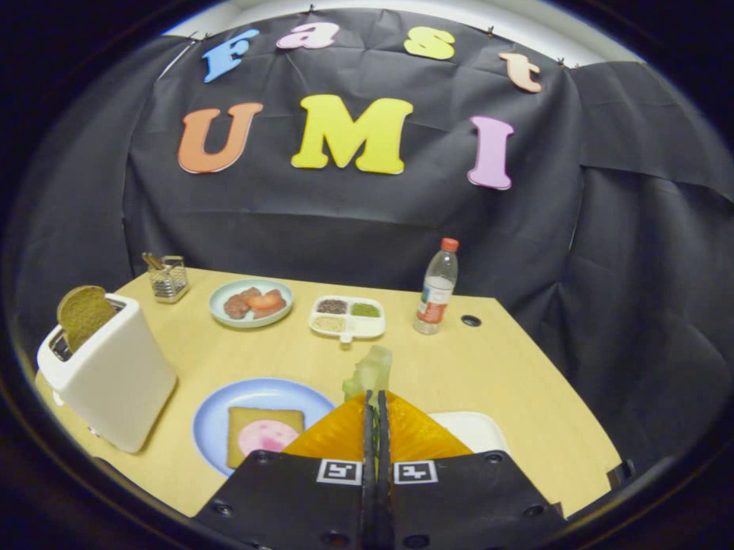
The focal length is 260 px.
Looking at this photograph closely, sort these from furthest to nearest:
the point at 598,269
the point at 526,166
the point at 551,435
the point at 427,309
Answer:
the point at 526,166 → the point at 598,269 → the point at 427,309 → the point at 551,435

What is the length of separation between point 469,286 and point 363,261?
0.413 m

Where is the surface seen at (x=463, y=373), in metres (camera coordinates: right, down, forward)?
(0.176, 0.209, 0.416)

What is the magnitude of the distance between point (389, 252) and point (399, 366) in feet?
1.602

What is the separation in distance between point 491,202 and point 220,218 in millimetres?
925

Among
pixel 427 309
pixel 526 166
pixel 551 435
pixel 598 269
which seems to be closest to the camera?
pixel 551 435

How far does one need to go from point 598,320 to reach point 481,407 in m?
0.668

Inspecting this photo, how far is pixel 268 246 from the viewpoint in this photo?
79.3cm

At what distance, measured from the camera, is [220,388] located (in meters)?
0.284

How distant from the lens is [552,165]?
66.5cm

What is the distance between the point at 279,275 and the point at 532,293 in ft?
3.172

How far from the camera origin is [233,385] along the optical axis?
299 mm

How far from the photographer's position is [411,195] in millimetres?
767

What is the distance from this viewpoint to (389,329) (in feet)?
1.808

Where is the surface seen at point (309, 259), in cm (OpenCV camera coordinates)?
(-18.7, -5.7, 82.3)

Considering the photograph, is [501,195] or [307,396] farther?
[501,195]

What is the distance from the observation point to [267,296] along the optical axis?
57.7 centimetres

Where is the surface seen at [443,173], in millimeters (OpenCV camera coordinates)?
(238, -378, 736)

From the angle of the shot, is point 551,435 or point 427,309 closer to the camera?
point 551,435

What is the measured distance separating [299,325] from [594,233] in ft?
3.293

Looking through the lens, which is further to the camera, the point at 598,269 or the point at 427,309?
the point at 598,269

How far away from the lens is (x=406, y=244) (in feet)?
2.714

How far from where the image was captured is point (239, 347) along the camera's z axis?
16.58 inches
